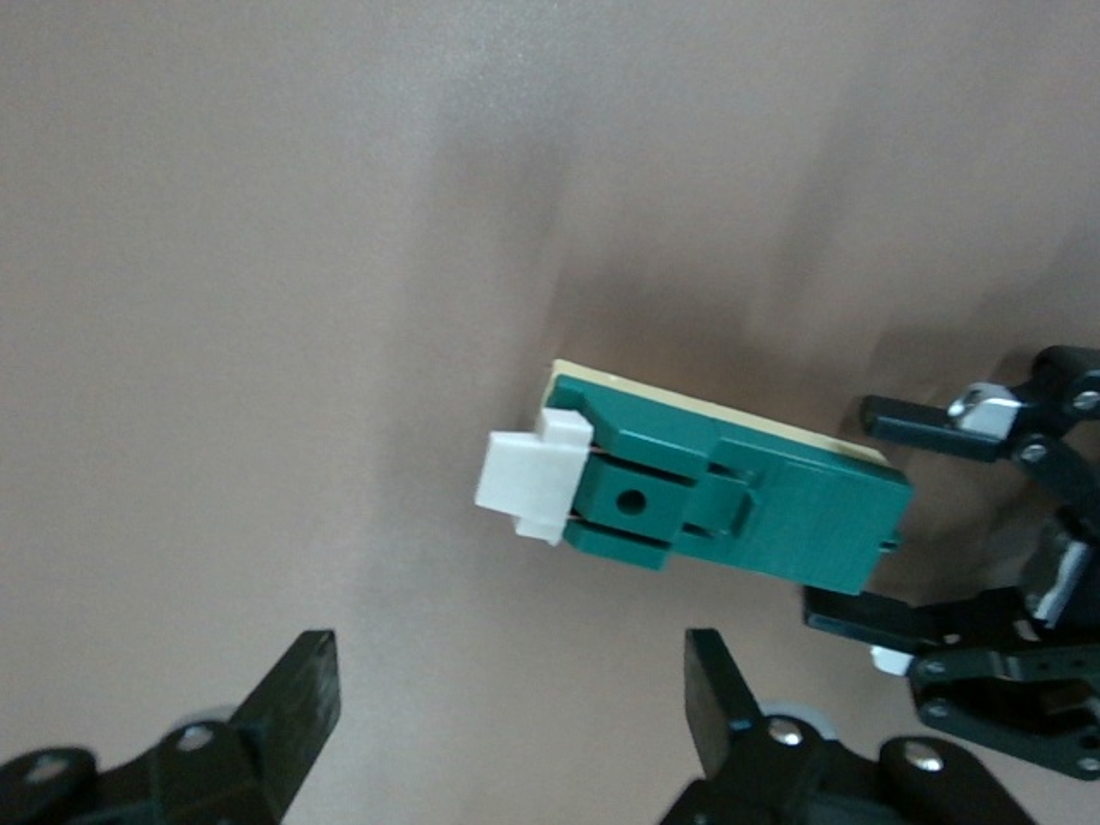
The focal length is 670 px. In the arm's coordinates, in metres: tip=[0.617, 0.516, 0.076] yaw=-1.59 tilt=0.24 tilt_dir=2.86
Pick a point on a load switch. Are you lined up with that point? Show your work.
Load switch: at (729, 499)
Spot straight below the gripper: (536, 502)
Error right in the image ≈ 0.063 m
Error up in the image ≈ 0.017 m
Image right, in the arm's axes = (cos(yaw), sin(yaw)) = (cos(-1.59), sin(-1.59)) = (-0.019, -1.000)
Image up, in the arm's axes = (-sin(yaw), cos(yaw)) = (1.000, -0.019)
Move = error right × image right + error up × image up = 0.063 × (-0.019, -1.000) + 0.017 × (1.000, -0.019) = (0.016, -0.063) m
Goal = tip + move = (0.617, 0.516) + (0.016, -0.063) = (0.633, 0.453) m
Length of the move = √(0.016² + (-0.063)²) = 0.065 m
Lined up (within 0.02 m)? 0.065 ≥ 0.02, so no
